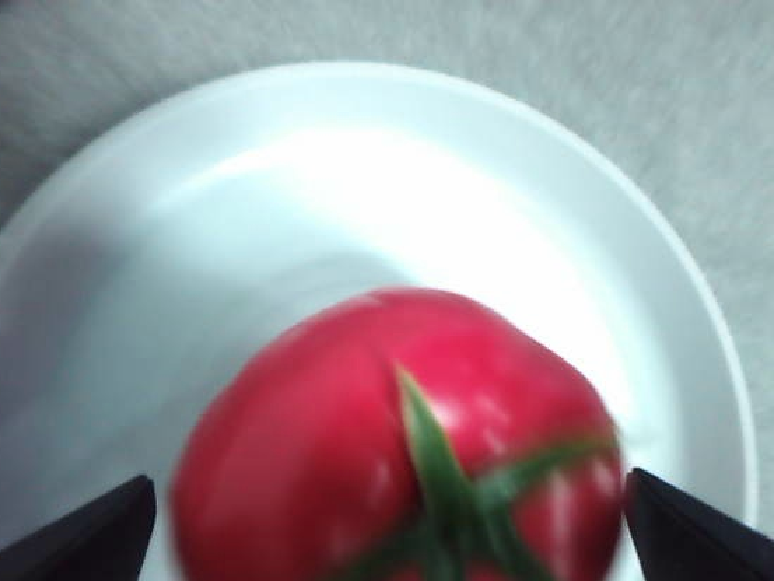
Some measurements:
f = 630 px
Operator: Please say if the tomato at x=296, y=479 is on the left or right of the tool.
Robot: left
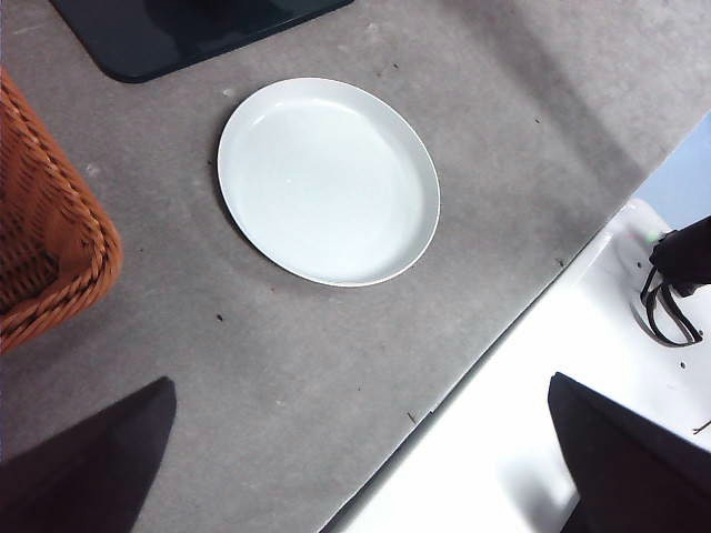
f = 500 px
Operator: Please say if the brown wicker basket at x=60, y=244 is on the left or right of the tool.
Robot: left
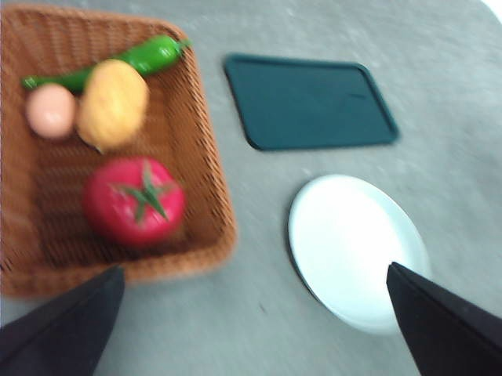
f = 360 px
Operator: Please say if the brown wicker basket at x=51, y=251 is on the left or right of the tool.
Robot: left
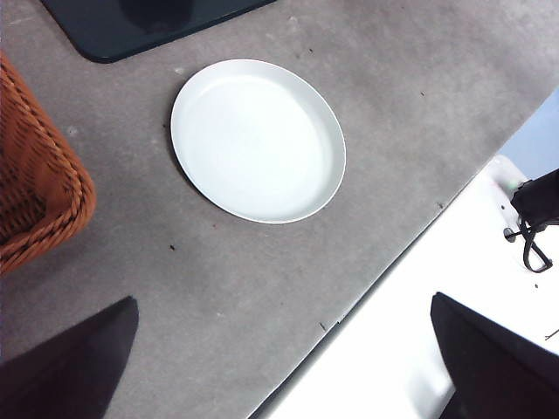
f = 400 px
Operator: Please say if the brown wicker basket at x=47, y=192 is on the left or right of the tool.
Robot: left
